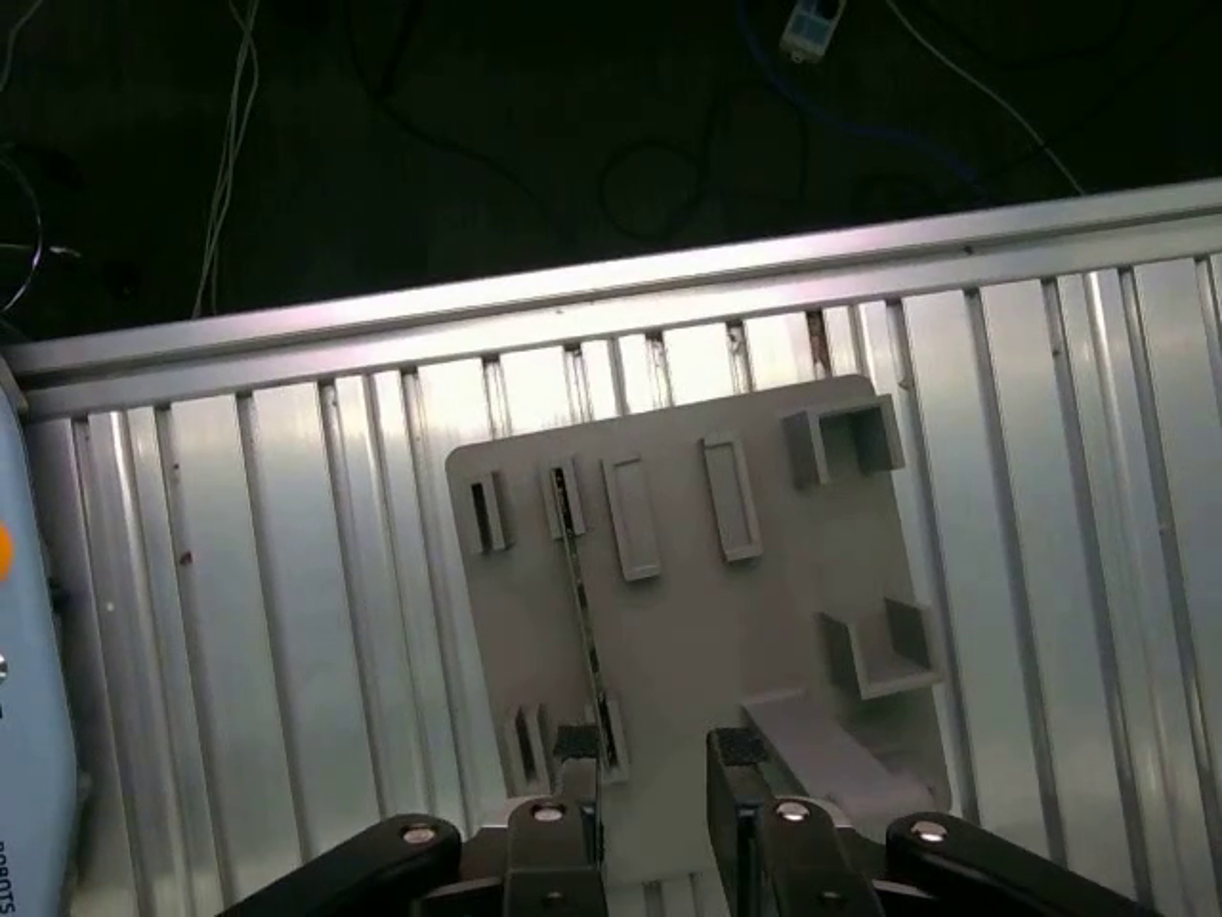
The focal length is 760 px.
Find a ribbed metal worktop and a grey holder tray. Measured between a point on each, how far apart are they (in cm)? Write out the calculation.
Ribbed metal worktop: pixel (289, 575), depth ≈ 36.1 cm
Grey holder tray: pixel (764, 633), depth ≈ 35.7 cm
Difference across the image ≈ 22.9 cm
Depth difference = 36.1 − 35.7 = 0.4 cm
Distance = √(difference across the image² + depth difference²) = √(22.9² + 0.4²) = 22.9 cm
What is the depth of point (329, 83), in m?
1.187
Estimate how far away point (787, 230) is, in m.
1.192
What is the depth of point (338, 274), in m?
1.179
